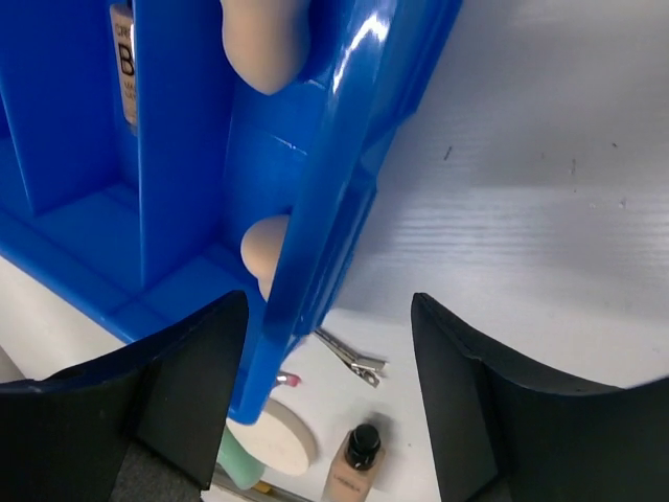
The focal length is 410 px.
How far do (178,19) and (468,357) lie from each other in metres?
0.149

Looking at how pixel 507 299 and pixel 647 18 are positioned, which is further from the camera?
pixel 507 299

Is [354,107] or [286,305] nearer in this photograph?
[354,107]

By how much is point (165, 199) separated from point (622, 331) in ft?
0.692

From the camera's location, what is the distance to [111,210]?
0.816 feet

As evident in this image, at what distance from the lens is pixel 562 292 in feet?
0.580

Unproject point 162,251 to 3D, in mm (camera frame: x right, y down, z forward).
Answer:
(-93, 2, 210)

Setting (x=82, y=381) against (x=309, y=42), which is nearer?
(x=82, y=381)

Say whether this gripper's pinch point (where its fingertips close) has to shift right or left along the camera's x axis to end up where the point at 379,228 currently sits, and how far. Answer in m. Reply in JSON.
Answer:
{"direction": "right", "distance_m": 0.024}

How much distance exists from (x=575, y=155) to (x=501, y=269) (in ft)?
0.191

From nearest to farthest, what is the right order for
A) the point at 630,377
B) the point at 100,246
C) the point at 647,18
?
the point at 647,18 → the point at 630,377 → the point at 100,246

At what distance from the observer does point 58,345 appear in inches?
20.40

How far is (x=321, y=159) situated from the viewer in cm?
10.0

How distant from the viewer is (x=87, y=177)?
0.245 meters

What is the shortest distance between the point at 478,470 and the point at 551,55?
0.428 feet

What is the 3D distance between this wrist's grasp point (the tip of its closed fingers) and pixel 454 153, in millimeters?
80

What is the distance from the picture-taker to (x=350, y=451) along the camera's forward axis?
277 millimetres

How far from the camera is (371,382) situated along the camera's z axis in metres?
0.261

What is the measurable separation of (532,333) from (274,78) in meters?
0.161

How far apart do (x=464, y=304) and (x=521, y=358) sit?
120mm

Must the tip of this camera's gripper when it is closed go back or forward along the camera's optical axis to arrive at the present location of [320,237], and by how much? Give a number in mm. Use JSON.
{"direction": "back", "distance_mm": 36}

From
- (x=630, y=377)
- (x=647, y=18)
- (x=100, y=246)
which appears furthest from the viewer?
(x=100, y=246)

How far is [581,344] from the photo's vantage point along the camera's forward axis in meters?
0.185

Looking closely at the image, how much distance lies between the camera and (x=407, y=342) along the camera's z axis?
9.24 inches

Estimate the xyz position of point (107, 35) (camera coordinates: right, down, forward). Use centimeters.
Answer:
(-12.3, -11.0, 21.0)

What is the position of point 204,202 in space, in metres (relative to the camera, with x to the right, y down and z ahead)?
(-0.075, -0.025, 0.220)

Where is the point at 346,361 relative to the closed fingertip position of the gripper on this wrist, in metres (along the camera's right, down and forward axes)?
(0.008, 0.052, 0.110)
